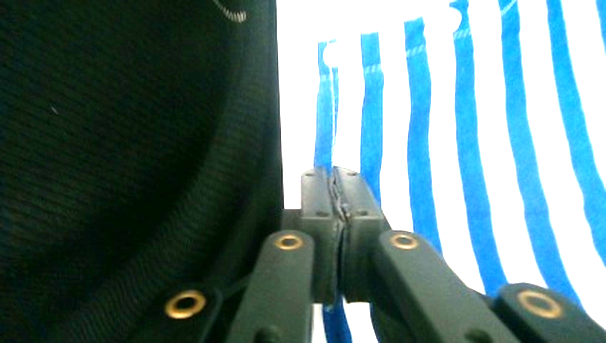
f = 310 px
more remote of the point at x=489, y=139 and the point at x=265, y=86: the point at x=265, y=86
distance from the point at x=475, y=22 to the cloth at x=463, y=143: 2 inches
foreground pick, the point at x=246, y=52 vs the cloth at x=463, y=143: the cloth at x=463, y=143
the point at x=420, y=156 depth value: 5 inches
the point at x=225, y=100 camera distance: 6 inches
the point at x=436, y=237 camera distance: 5 inches
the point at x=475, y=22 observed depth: 5 inches
